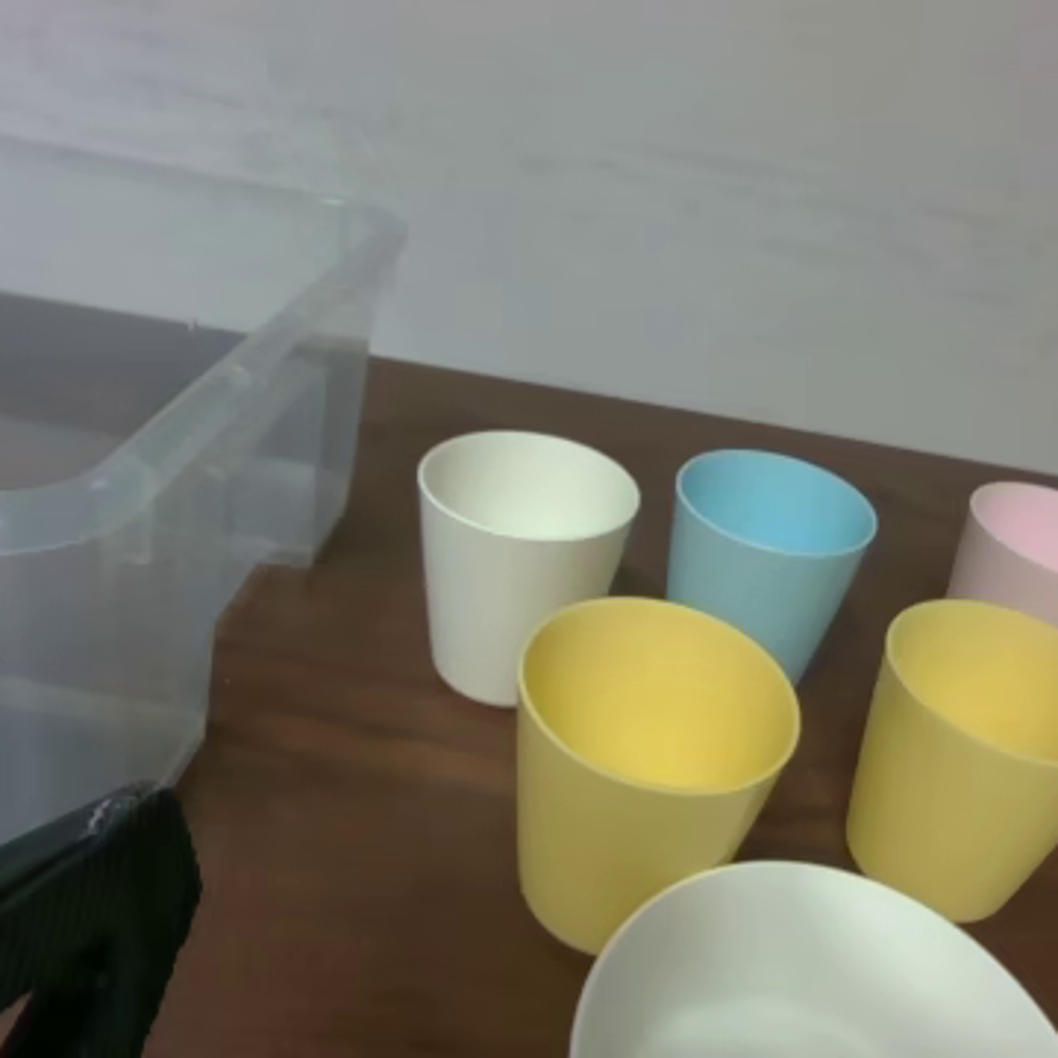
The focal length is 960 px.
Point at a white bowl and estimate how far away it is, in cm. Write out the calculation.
Position in the image: (783, 959)
Edge pixels: (598, 959), (991, 959)
Span in pixels = 991 - 598 = 393 px
Physical span: about 10.0 cm
Distance from the camera = focal length * physical span / span in pixels = 960 * 10.0 / 393 = 24.4 cm
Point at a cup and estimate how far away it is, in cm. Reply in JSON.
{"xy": [1033, 700], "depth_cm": 31.4}
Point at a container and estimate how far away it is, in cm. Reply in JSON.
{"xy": [39, 333], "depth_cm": 40.6}
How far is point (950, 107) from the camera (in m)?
0.523
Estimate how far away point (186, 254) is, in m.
0.384
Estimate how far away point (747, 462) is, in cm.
37.9
